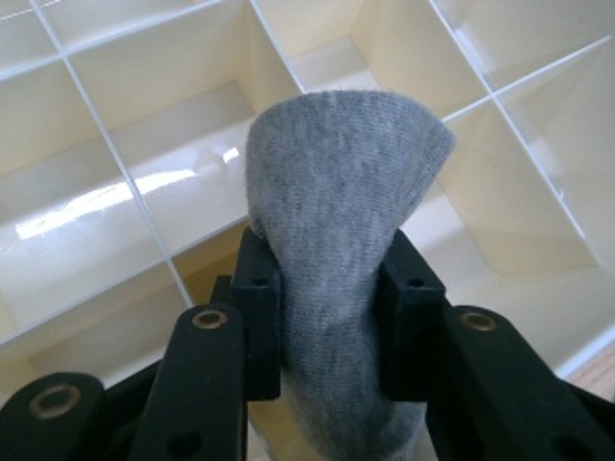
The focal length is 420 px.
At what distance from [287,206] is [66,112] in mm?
162

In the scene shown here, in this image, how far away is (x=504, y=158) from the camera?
23.8cm

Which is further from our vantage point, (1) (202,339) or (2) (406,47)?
(2) (406,47)

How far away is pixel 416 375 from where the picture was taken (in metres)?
0.083

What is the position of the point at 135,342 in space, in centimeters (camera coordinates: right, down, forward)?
(-8.6, 5.6, 20.2)

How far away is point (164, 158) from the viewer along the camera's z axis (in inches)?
8.86

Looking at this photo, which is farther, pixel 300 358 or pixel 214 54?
pixel 214 54

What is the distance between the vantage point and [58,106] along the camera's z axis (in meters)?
0.187

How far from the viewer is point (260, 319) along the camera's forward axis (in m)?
0.080

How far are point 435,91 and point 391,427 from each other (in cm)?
21.8

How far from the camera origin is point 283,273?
0.087m

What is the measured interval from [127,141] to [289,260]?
17.5 centimetres

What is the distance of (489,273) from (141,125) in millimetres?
227

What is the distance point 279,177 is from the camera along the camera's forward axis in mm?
88

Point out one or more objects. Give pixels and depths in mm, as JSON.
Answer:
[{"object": "grey knitted cloth", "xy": [343, 252], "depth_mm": 84}]

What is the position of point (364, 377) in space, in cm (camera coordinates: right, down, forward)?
(1.1, 3.0, 8.5)

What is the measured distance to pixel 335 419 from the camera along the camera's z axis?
8.6cm
